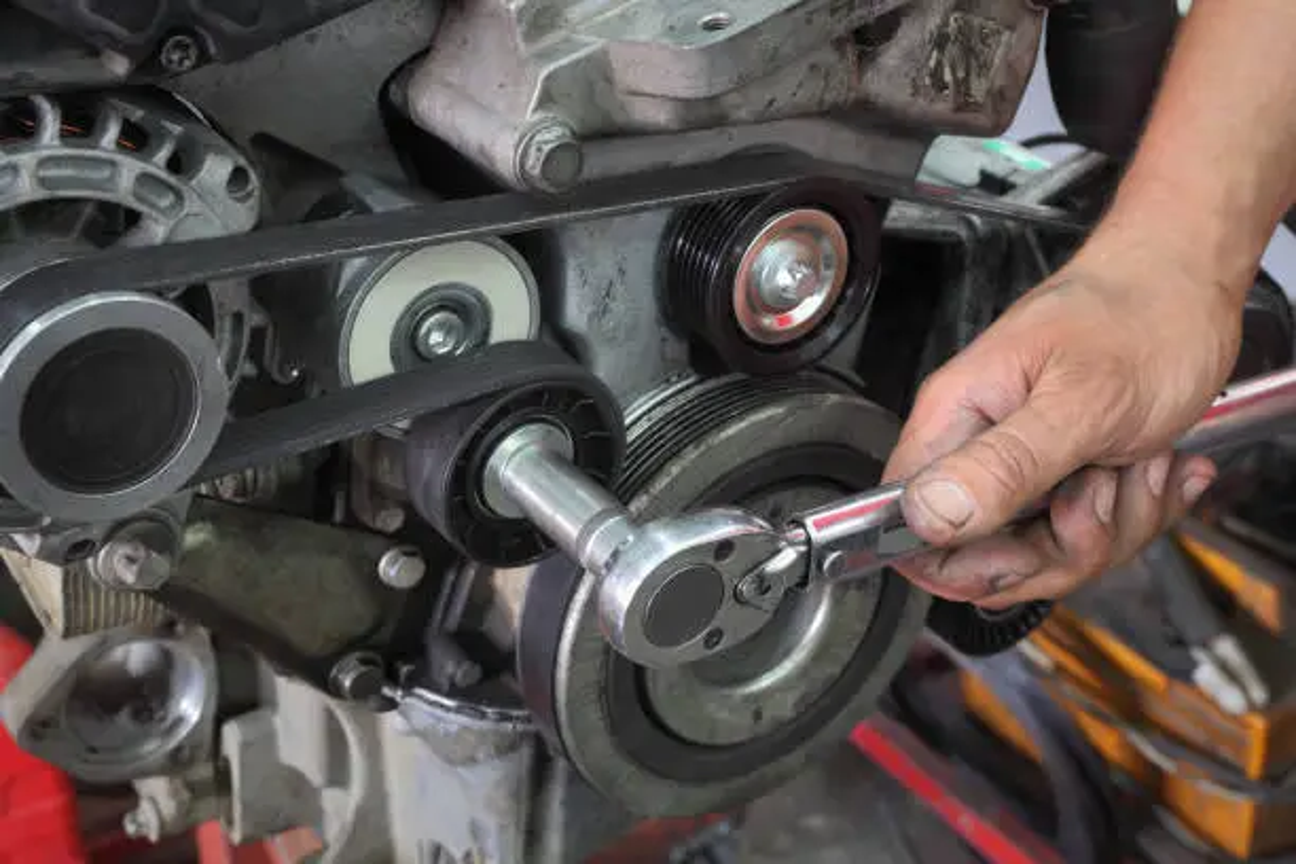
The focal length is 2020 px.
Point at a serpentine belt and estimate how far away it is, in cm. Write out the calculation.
Location: (450, 229)
Endpoints: (9, 289), (1076, 221)
Apparent size = √((1076 - 9)² + (289 - 221)²) = 1069 px
True size ≈ 35.5 cm
Depth = focal length · true size / apparent size = 2020 · 35.5 / 1069 = 67.1 cm
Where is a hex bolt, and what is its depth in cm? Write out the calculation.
Location: (132, 566)
Endpoints: (96, 558), (170, 572)
Apparent size = √((170 - 96)² + (572 - 558)²) = 75 px
True size ≈ 2.7 cm
Depth = focal length · true size / apparent size = 2020 · 2.7 / 75 = 72.7 cm
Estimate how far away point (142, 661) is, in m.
0.980
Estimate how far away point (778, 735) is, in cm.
87.8
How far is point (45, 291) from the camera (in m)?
0.595
